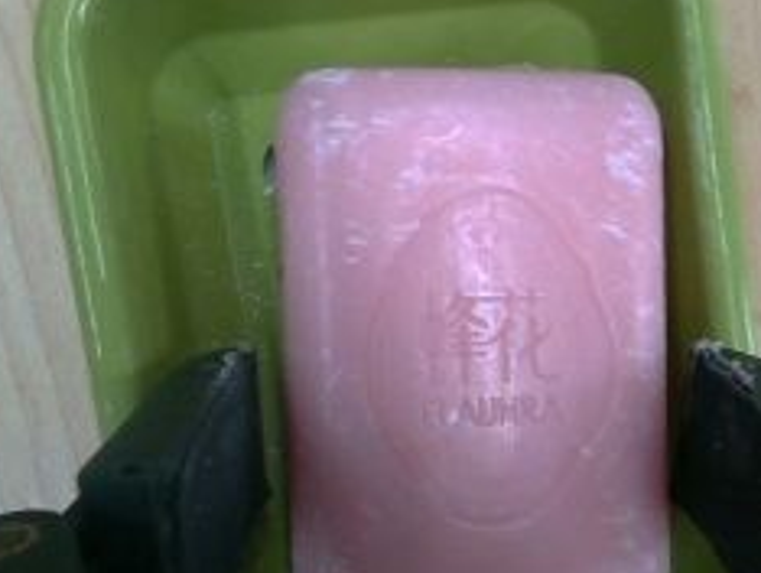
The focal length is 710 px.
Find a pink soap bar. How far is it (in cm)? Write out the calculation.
Pixel: (473, 177)
Endpoints: (289, 358), (663, 348)
Apparent span = √((663 - 289)² + (358 - 348)²) = 374 px
Physical span ≈ 4.0 cm
Distance from the camera = focal length × physical span / apparent span = 710 × 4.0 / 374 = 7.6 cm
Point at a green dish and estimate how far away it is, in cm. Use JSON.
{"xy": [167, 56], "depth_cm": 9.6}
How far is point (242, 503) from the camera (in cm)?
7.7
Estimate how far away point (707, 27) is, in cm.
8.8
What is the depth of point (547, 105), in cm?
7.3
